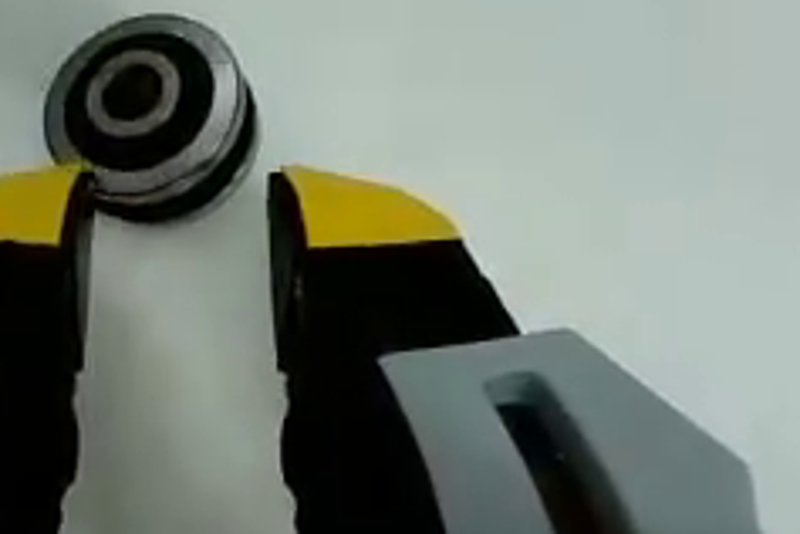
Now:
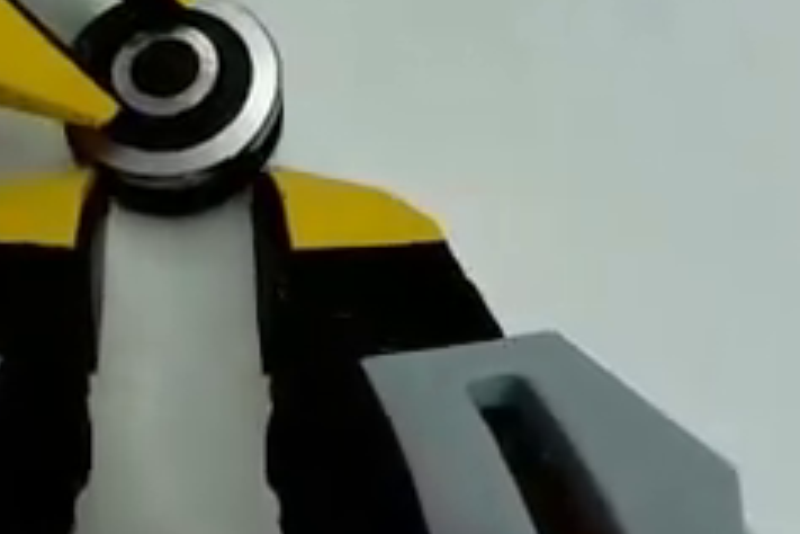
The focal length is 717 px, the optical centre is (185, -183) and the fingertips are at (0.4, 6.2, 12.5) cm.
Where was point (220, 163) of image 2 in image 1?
[195, 173]
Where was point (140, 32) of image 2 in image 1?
[107, 61]
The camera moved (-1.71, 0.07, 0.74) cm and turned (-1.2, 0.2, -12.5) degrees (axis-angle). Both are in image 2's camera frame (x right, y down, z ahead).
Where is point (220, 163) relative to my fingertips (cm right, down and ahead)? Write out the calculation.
In image 1: (195, 173)
Lens distortion: too large to triangulate
Estimated depth: about 11.3 cm
Right of the camera: about 0.6 cm
Down from the camera: about 5.9 cm
Offset = (right, down, depth) - fingertips = (0.6, 5.9, 11.3) - (0.4, 6.2, 12.5) = (0.2, -0.3, -1.2) cm
Between the fingers? yes
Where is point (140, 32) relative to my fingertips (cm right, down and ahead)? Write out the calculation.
In image 1: (107, 61)
Lens distortion: small
Corrected for the turn = (107, 61) rotated by (1.2, -0.2, 12.5) degrees = (56, 22)
Shift in x = 56 - 140 = -84 px
Pixels from centre = 56 - 185 = -129 px
Depth = (focal length * move right - pixels from centre * move ahead) / shift = (717 * (-1.71) - (-129) * 0.74) / (-84) = (-1226.07 - (-95.46)) / (-84) = -1130.61 / (-84) = 13.5 cm
Right of the camera: about -0.9 cm
Down from the camera: about 4.2 cm
Offset = (right, down, depth) - fingertips = (-0.9, 4.2, 13.5) - (0.4, 6.2, 12.5) = (-1.3, -2.0, 1.0) cm
Between the fingers? no
